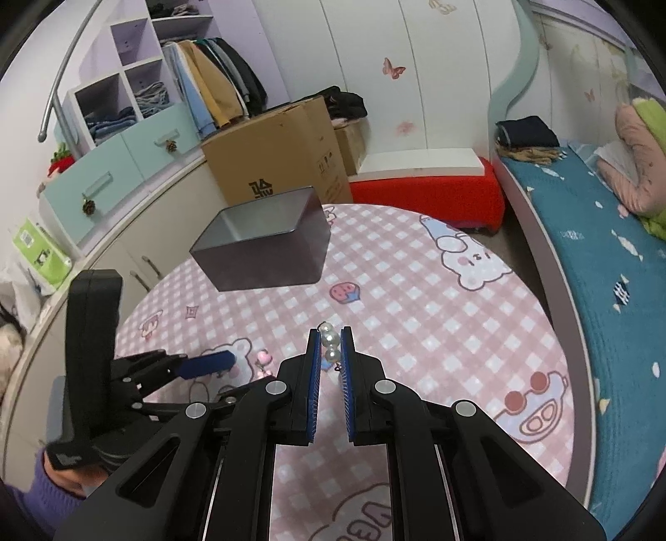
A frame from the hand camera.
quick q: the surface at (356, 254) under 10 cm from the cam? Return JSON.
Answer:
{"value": false}
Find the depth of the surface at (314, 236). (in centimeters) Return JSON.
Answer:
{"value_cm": 27.1}
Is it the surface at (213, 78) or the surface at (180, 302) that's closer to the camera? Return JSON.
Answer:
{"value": "surface at (180, 302)"}
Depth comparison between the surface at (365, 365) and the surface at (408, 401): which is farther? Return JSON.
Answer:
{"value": "surface at (365, 365)"}
